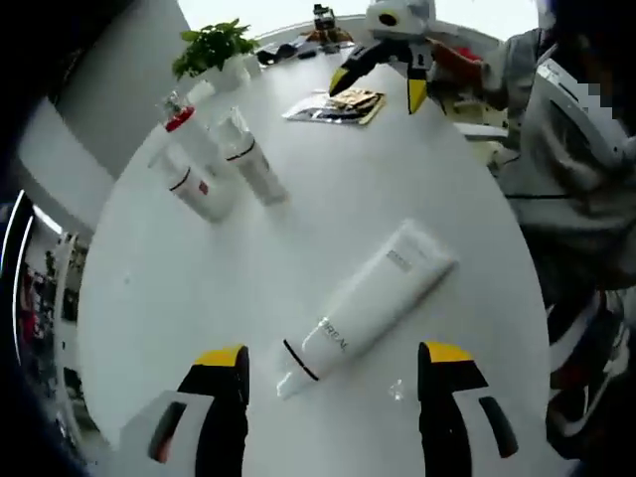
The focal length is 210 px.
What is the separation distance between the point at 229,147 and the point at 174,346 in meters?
0.24

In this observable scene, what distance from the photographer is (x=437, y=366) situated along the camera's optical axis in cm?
7.6

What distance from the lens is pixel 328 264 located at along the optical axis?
192mm

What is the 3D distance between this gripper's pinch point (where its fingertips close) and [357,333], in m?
0.03

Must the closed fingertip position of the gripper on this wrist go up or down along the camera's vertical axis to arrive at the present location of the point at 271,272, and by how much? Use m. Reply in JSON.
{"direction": "up", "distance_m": 0.029}

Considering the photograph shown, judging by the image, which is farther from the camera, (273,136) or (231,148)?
(273,136)

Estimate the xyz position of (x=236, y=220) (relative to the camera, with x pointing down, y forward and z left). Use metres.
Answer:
(-0.038, 0.241, 0.114)

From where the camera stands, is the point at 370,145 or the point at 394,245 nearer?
the point at 394,245

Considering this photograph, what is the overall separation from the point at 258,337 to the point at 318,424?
0.321 feet

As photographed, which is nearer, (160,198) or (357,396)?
(357,396)

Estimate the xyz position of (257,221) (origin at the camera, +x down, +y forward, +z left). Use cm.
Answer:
(-3.4, 23.2, 8.1)

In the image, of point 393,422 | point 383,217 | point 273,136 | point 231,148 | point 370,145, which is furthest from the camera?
point 273,136

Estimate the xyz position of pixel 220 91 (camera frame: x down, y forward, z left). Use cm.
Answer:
(-64.7, 58.9, 44.1)

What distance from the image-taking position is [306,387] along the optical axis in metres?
0.15

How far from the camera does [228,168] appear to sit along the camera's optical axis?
10.49 inches

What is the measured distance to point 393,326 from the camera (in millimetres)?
158

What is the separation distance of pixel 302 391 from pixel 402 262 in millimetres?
138

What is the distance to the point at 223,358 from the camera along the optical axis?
8.3 centimetres

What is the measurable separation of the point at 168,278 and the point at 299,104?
385 millimetres

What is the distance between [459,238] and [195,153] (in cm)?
32.5

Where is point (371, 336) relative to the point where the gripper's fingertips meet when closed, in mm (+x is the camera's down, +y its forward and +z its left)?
(13, 21, -34)

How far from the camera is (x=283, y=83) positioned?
0.44 metres

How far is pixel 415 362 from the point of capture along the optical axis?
0.14 m

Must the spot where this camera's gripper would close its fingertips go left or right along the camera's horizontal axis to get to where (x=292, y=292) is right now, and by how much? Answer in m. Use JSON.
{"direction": "left", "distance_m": 0.030}

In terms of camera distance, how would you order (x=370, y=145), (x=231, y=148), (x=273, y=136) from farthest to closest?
(x=273, y=136) → (x=370, y=145) → (x=231, y=148)

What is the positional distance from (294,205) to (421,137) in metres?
0.20

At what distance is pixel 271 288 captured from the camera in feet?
0.64
